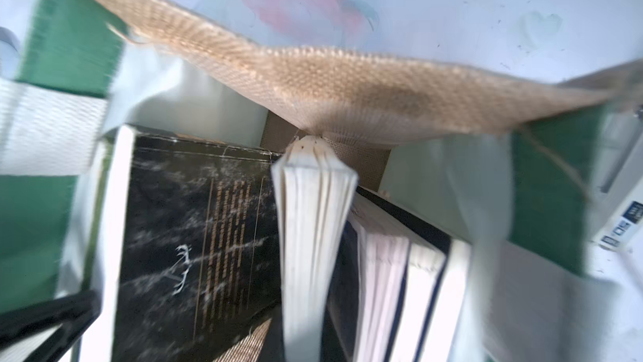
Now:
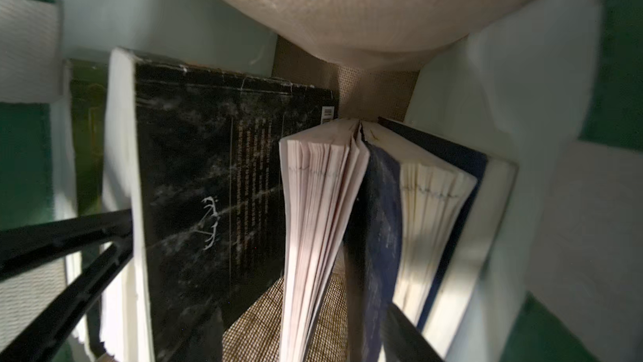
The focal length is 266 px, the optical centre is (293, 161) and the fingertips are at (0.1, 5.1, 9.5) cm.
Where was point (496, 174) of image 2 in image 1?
[458, 253]
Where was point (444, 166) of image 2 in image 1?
[414, 238]
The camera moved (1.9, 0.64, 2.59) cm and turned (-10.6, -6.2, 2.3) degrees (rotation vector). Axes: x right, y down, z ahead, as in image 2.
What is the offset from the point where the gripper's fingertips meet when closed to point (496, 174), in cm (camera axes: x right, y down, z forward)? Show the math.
Same point in image 1: (458, 253)
Lens distortion: small, but non-square pixels can throw off triangulation
Depth by eye ≈ 9.3 cm
Right of the camera = (x − centre x) × depth / focal length = (496 − 293) × 9.3 / 266 = 7.1 cm
Down from the camera = (y − centre y) × depth / focal length = (174 − 161) × 9.3 / 266 = 0.5 cm
Offset = (right, down, depth) − fingertips = (7.1, 0.5, 9.3) − (0.1, 5.1, 9.5) = (7.0, -4.6, -0.2) cm
Between the fingers? no
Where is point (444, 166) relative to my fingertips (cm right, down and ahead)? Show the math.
Same point in image 1: (414, 238)
Lens distortion: small, but non-square pixels can throw off triangulation
Depth by eye ≈ 10.6 cm
Right of the camera = (x − centre x) × depth / focal length = (444 − 293) × 10.6 / 266 = 6.0 cm
Down from the camera = (y − centre y) × depth / focal length = (166 − 161) × 10.6 / 266 = 0.2 cm
Offset = (right, down, depth) − fingertips = (6.0, 0.2, 10.6) − (0.1, 5.1, 9.5) = (5.9, -4.9, 1.1) cm
Between the fingers? no
